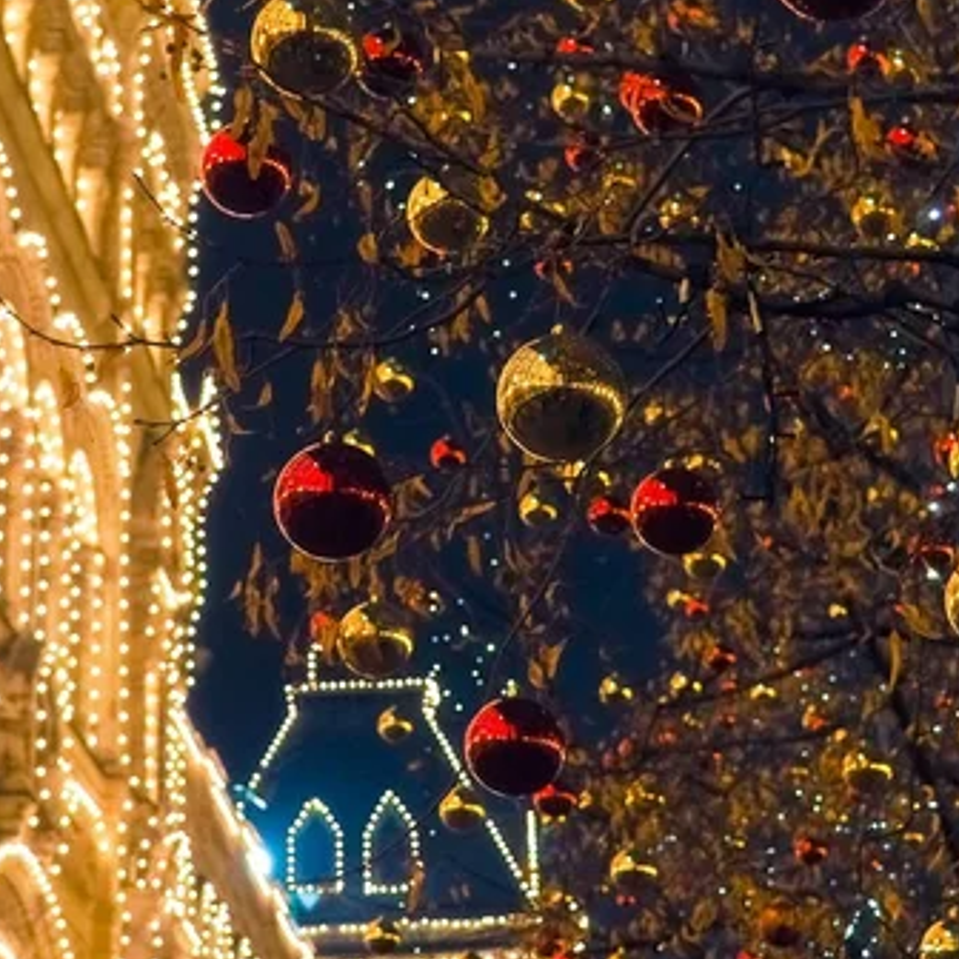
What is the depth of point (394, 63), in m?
9.36
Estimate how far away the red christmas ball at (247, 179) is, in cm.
932.0
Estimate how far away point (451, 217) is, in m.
9.55
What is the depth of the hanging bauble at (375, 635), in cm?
1092.2
